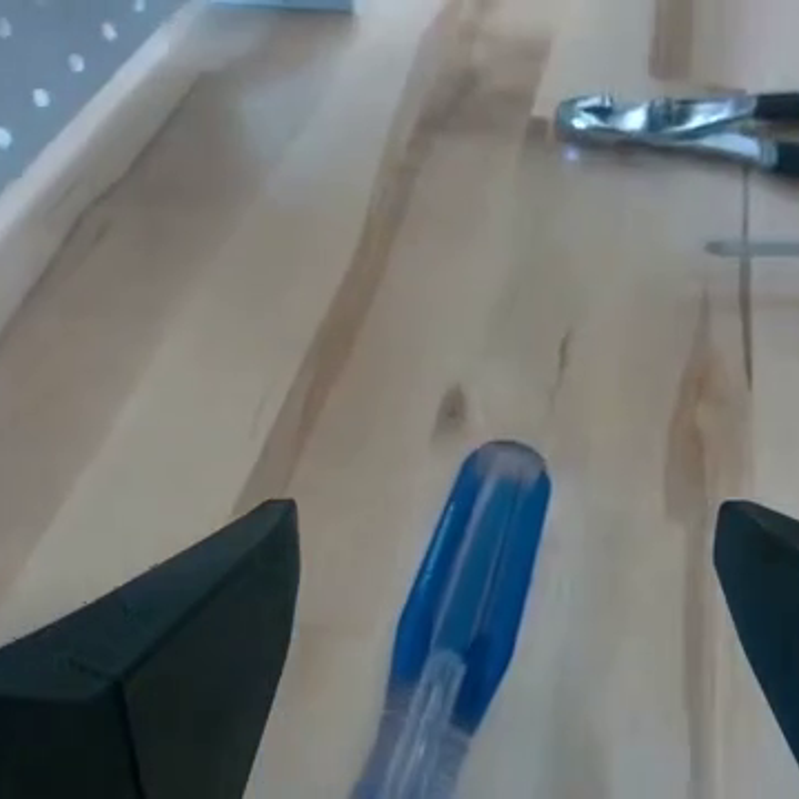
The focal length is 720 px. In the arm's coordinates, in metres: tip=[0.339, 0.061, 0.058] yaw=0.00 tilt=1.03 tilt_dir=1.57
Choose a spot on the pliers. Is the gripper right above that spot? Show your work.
Pliers: pixel (711, 125)
Where the gripper would land: (496, 651)
Error right in the picture ~ 0.092 m
Error up in the picture ~ 0.207 m
Picture right, in the arm's axes = (cos(yaw), sin(yaw)) = (cos(0.00), sin(0.00)) = (1.000, 0.000)
Picture up, in the arm's axes = (-sin(yaw), cos(yaw)) = (0.000, 1.000)
Move = error right * picture right + error up * picture up = 0.092 * (1.000, 0.000) + 0.207 * (0.000, 1.000) = (0.092, 0.207) m
New position = tip + move = (0.339, 0.061) + (0.092, 0.207) = (0.431, 0.268) m
Length of the move = sqrt(0.092**2 + 0.207**2) = 0.227 m
Lined up (within 0.02 m)? 0.227 >= 0.02, so no
